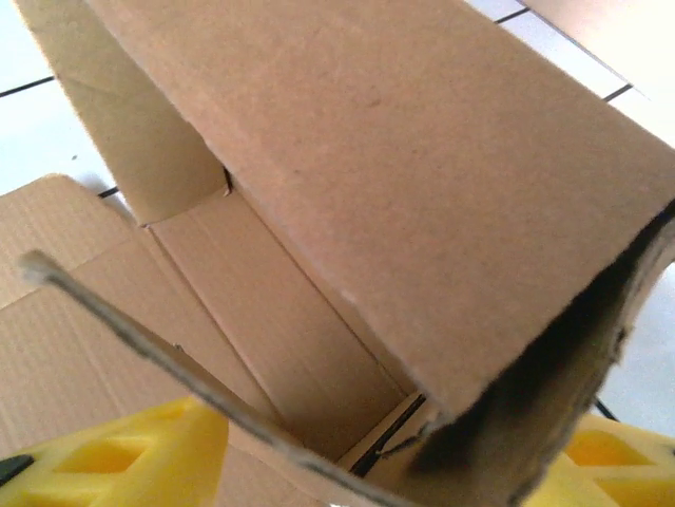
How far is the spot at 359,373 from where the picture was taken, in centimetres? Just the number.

19

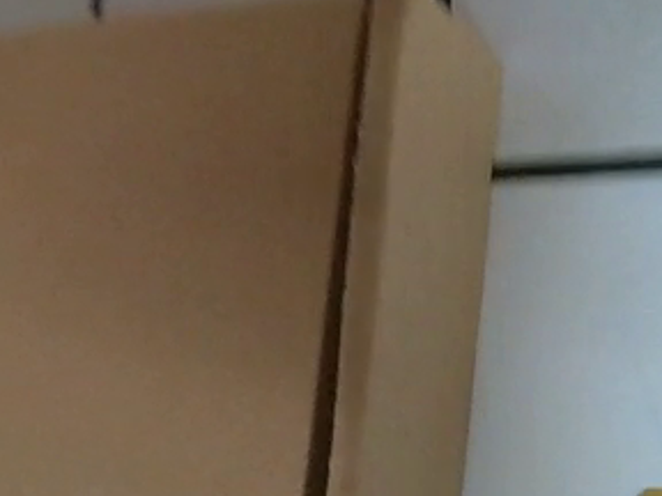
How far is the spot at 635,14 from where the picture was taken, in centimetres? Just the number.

17

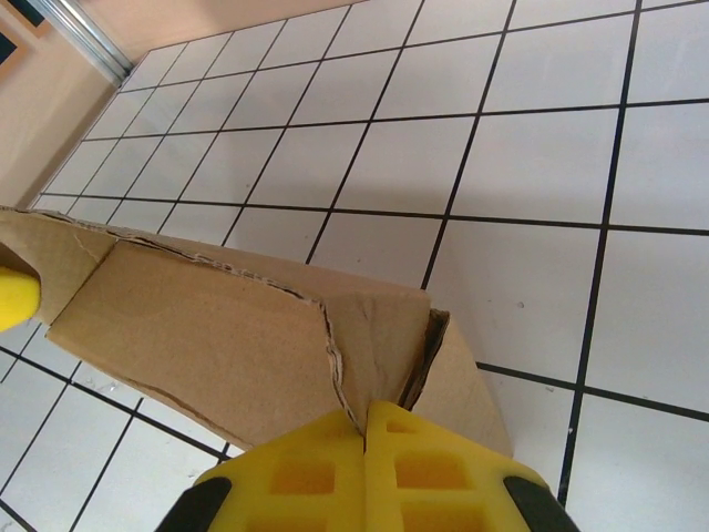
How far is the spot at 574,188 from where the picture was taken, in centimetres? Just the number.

28

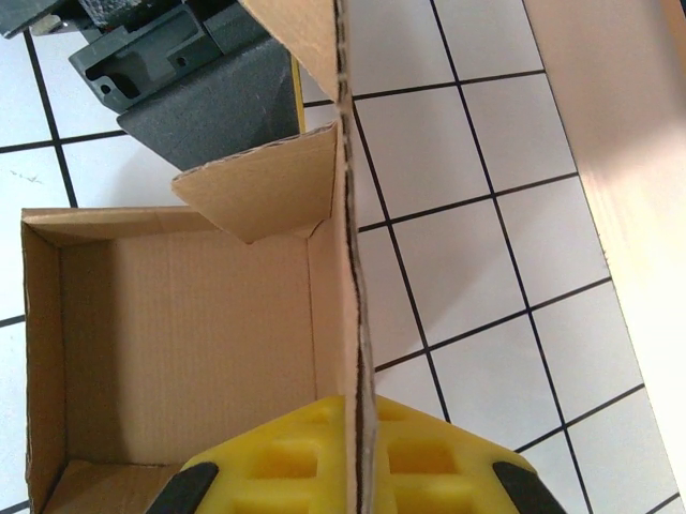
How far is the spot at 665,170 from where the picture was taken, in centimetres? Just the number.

32

